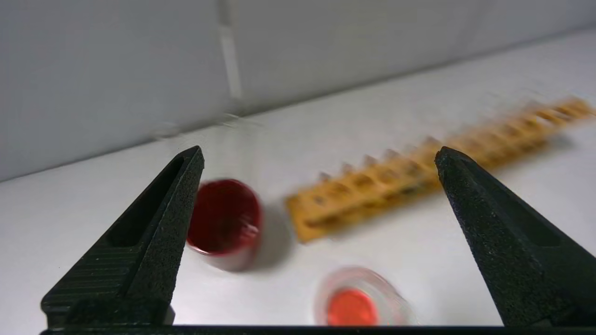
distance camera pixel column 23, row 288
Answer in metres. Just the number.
0.339
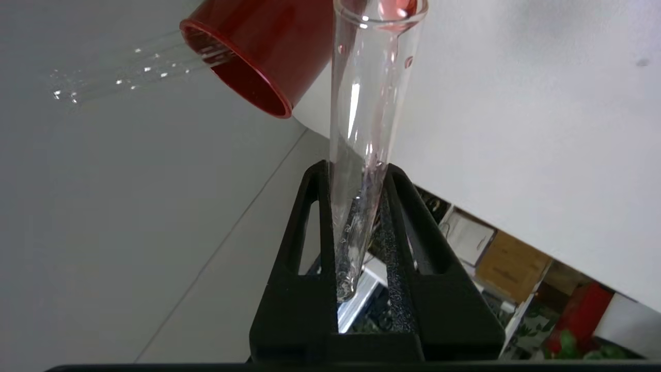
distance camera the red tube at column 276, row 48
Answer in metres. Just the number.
0.179
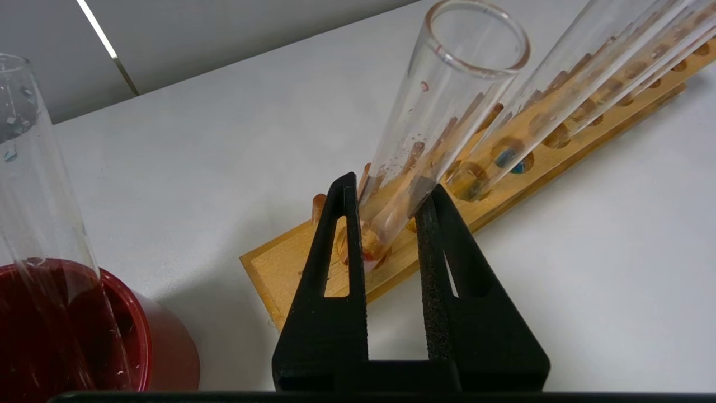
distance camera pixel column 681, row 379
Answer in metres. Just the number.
0.229
